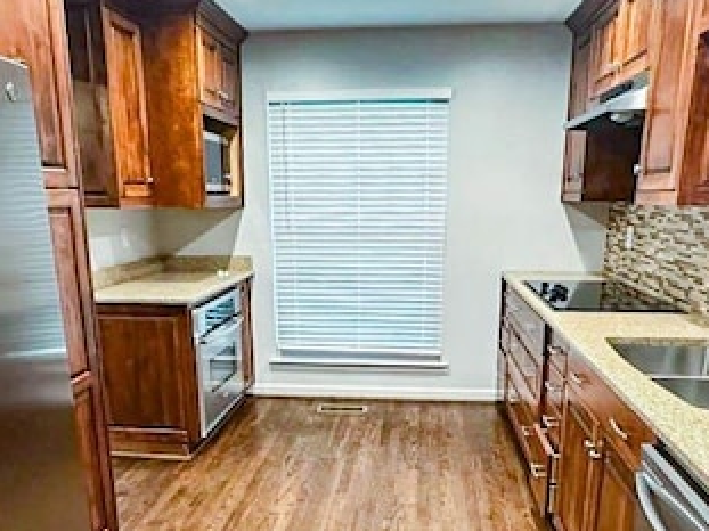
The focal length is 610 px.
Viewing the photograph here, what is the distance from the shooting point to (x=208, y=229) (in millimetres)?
4468

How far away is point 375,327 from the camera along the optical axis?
442 centimetres

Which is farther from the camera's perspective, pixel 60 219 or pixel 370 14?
pixel 370 14

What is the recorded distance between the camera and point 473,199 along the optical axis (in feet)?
14.0

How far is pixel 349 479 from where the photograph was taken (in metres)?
3.12

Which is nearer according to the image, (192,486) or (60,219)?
(60,219)

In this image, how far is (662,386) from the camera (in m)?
1.75

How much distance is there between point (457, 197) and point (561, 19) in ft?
3.97

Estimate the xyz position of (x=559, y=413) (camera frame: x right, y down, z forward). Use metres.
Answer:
(0.83, 0.61, 2.40)

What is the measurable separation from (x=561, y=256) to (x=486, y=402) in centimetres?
116

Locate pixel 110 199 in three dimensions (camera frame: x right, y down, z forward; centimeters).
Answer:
(-129, -32, 333)

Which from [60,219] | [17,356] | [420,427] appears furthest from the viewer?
[420,427]

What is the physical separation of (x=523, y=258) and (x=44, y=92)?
314 cm

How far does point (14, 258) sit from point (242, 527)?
1.69 m

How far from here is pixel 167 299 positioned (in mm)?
3275

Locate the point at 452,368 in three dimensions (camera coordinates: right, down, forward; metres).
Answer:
(0.72, 0.77, 4.39)

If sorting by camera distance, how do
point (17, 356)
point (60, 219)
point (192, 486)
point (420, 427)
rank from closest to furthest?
point (17, 356), point (60, 219), point (192, 486), point (420, 427)

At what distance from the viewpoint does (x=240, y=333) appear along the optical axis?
13.9ft

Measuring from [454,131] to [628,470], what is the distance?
3.01m

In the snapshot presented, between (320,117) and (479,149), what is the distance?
1.09 m

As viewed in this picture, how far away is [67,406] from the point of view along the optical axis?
1.67 m

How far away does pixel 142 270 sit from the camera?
4.16m

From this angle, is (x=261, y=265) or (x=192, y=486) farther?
(x=261, y=265)
